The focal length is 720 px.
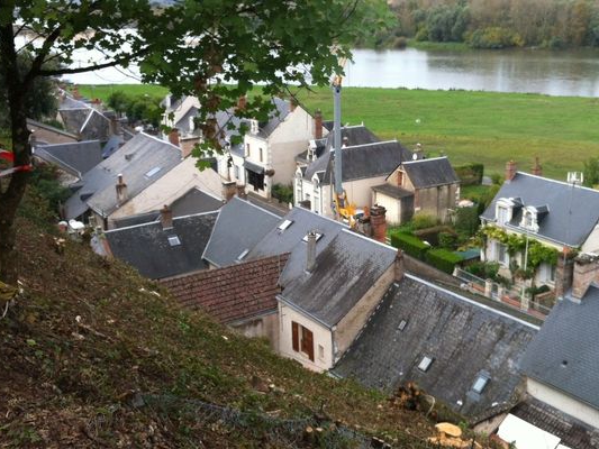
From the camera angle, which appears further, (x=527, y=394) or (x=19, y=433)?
(x=527, y=394)

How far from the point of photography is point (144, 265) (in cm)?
2525

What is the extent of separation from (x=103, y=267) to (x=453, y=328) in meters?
8.96

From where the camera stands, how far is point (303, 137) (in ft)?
152

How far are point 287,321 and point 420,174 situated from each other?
67.8 ft

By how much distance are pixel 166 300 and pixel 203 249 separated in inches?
509

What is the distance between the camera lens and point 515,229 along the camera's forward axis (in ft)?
101

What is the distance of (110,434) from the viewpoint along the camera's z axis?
556 centimetres

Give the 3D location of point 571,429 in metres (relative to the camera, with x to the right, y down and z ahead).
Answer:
(5.83, 4.40, 15.60)

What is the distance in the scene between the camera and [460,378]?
17.0 m

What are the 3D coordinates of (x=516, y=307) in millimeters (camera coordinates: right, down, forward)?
(8124, 3095, 27248)

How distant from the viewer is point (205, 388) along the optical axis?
25.0 feet

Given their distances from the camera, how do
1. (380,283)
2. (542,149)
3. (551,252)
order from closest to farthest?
(380,283) < (551,252) < (542,149)

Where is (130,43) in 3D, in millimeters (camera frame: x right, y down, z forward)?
(-1446, -1557, 6190)

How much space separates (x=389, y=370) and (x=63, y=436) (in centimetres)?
1381

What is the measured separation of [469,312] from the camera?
18.2m

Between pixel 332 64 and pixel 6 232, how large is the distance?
3422 millimetres

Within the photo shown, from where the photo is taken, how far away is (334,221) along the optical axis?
23.0 m

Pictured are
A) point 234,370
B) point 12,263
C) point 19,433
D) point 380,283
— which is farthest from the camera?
point 380,283

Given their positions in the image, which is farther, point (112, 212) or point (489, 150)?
point (489, 150)

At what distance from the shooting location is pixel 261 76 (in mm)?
6039

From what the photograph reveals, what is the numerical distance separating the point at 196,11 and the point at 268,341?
1603 centimetres

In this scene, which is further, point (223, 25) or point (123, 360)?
point (123, 360)
